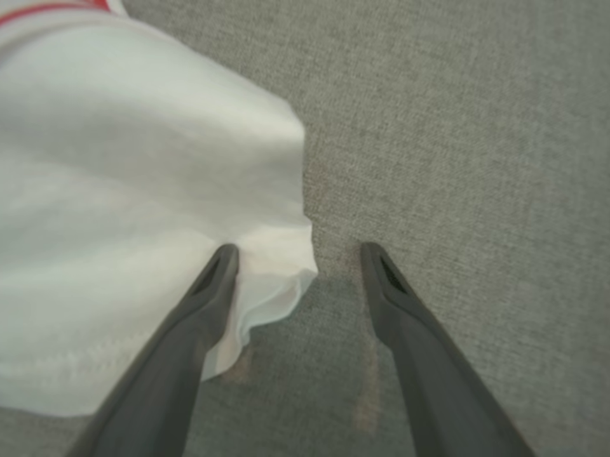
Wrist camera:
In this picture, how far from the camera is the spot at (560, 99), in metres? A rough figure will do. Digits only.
0.11

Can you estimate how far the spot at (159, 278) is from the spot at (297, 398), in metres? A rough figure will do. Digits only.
0.05

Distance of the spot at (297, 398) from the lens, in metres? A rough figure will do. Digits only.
0.09

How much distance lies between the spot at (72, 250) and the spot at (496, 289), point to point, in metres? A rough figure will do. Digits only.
0.13

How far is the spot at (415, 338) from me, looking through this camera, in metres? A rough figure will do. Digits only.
0.07

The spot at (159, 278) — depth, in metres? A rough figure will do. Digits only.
0.09

